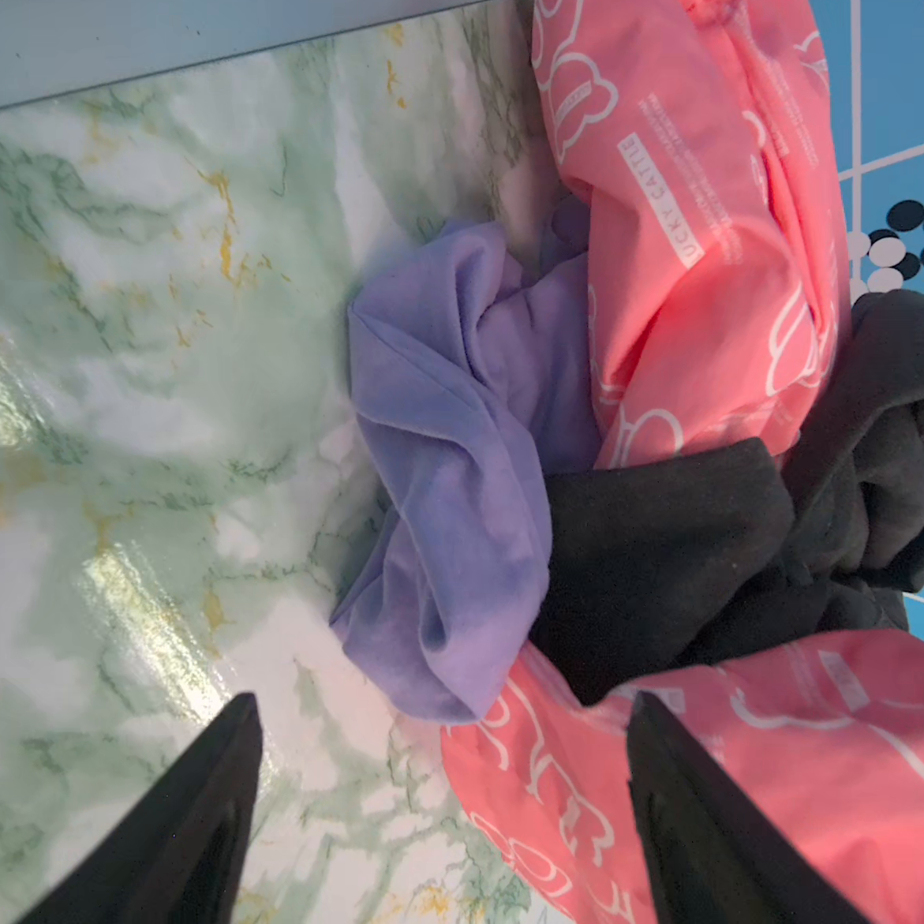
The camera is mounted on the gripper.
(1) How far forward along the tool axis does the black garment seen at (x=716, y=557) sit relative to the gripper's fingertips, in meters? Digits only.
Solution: 0.05
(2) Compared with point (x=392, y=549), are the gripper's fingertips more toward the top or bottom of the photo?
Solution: bottom
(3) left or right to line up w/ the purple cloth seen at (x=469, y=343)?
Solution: right
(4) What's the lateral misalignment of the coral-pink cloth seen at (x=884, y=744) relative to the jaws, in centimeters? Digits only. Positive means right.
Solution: 10
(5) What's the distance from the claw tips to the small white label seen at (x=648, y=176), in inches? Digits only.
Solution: 5
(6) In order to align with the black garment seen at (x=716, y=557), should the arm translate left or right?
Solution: right
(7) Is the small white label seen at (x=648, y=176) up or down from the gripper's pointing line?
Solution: up
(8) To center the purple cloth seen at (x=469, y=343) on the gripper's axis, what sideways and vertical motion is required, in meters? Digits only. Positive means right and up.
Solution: [0.01, 0.03]
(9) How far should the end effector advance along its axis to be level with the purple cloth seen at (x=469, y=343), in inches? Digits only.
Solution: 4
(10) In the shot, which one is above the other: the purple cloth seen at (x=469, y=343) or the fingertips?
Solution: the purple cloth seen at (x=469, y=343)
